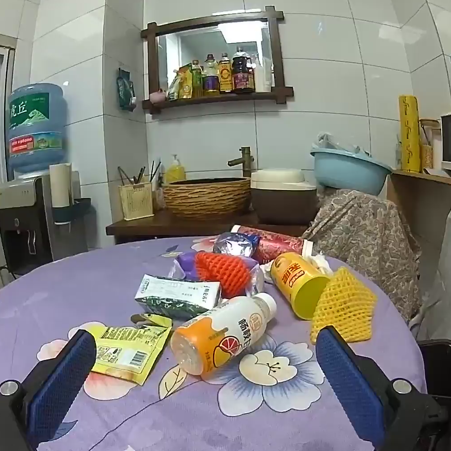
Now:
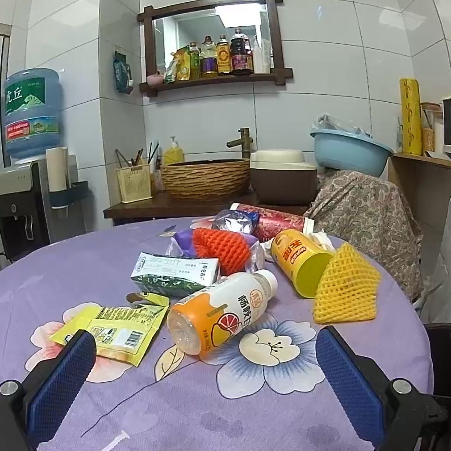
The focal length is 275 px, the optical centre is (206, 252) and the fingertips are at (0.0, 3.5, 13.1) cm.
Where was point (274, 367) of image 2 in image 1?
[272, 387]
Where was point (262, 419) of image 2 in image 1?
[261, 435]
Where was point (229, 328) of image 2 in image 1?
[230, 350]
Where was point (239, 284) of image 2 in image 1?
[239, 308]
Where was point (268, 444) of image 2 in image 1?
out of view
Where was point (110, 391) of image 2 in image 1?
[116, 408]
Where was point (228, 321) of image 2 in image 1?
[229, 343]
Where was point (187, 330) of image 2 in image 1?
[189, 352]
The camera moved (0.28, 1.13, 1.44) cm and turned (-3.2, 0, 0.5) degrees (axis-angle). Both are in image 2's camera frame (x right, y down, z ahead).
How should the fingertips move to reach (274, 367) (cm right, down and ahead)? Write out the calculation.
Match in image 1: (272, 387)
Lens distortion: too large to triangulate
Depth by eye ~ 24.6 cm
Right of the camera ~ 6.7 cm
Down from the camera ~ 11.2 cm
Offset = (right, down, depth) - fingertips = (6.7, 11.2, 24.6) - (0.0, 3.5, 13.1) = (6.7, 7.7, 11.5) cm
If I closed now, would that point be between the fingertips? no
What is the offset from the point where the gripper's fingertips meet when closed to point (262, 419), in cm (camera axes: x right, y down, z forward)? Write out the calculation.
Match in image 1: (261, 435)
Lens distortion: too large to triangulate
Depth by eye ~ 19.2 cm
Right of the camera ~ 4.6 cm
Down from the camera ~ 13.7 cm
Offset = (right, down, depth) - fingertips = (4.6, 13.7, 19.2) - (0.0, 3.5, 13.1) = (4.6, 10.2, 6.1) cm
If I closed now, would that point be between the fingertips? no
